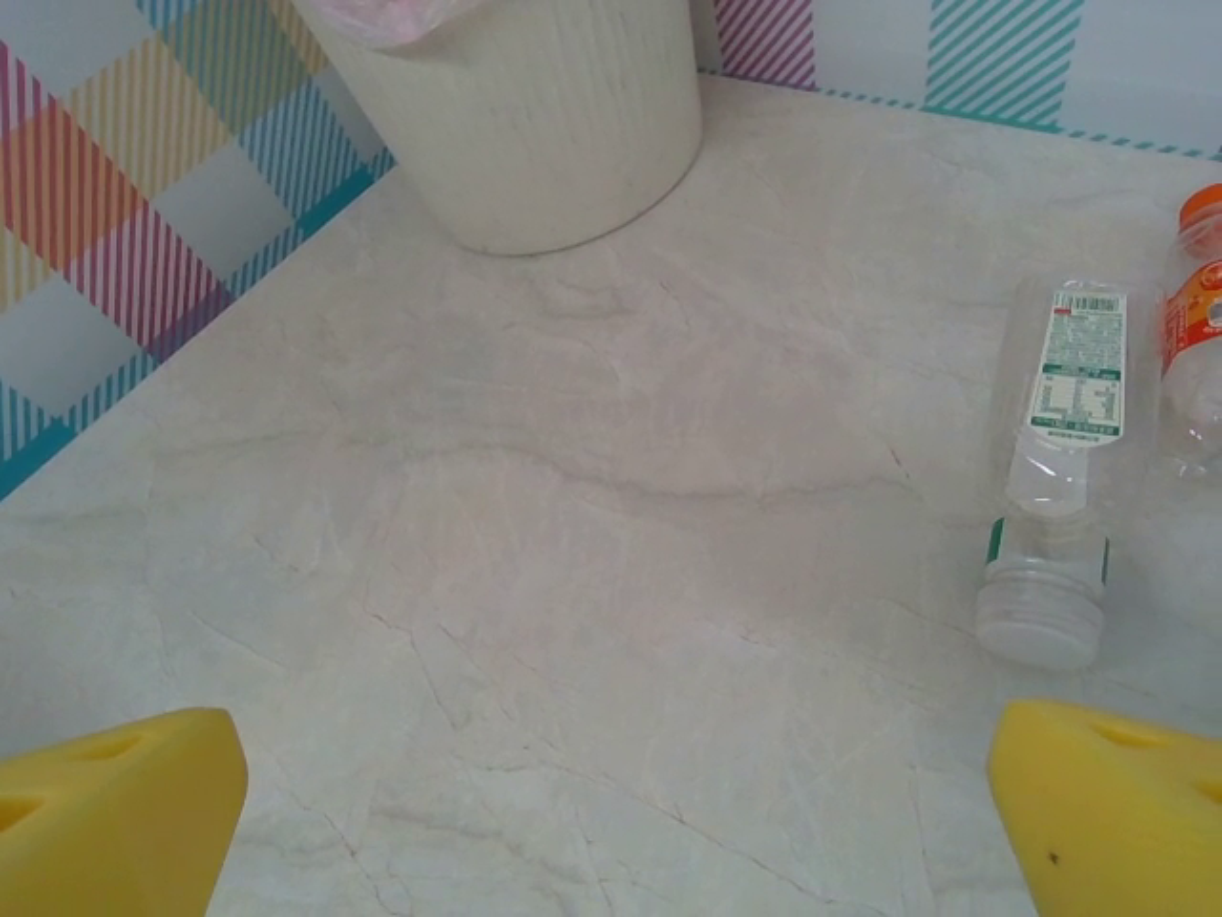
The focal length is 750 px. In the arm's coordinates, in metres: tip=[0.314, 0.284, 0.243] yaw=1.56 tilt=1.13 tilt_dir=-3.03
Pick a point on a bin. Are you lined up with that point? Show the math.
Bin: pixel (556, 134)
Going straight down, the gripper lands: below the picture
Error right in the picture: about -0.062 m
Error up in the picture: about 0.399 m
Picture right, in the arm's axes = (cos(yaw), sin(yaw)) = (cos(1.56), sin(1.56)) = (0.011, 1.000)
Picture up, in the arm's axes = (-sin(yaw), cos(yaw)) = (-1.000, 0.011)
Move = error right * picture right + error up * picture up = -0.062 * (0.011, 1.000) + 0.399 * (-1.000, 0.011) = (-0.400, -0.058) m
Goal = tip + move = (0.314, 0.284) + (-0.400, -0.058) = (-0.086, 0.226) m
Distance to move = sqrt((-0.400)^2 + (-0.058)^2) = 0.404 m
Lined up (within 0.02 m)? 0.404 >= 0.02, so no
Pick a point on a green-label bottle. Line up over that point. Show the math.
Green-label bottle: pixel (1054, 480)
Going straight down, the gripper lands: below the picture
Error right in the picture: about 0.130 m
Error up in the picture: about 0.136 m
Picture right, in the arm's axes = (cos(yaw), sin(yaw)) = (cos(1.56), sin(1.56)) = (0.011, 1.000)
Picture up, in the arm's axes = (-sin(yaw), cos(yaw)) = (-1.000, 0.011)
Move = error right * picture right + error up * picture up = 0.130 * (0.011, 1.000) + 0.136 * (-1.000, 0.011) = (-0.135, 0.131) m
Goal = tip + move = (0.314, 0.284) + (-0.135, 0.131) = (0.179, 0.415) m
Distance to move = sqrt((-0.135)^2 + 0.131^2) = 0.188 m
Already lined up (within 0.02 m)? 0.188 >= 0.02, so no
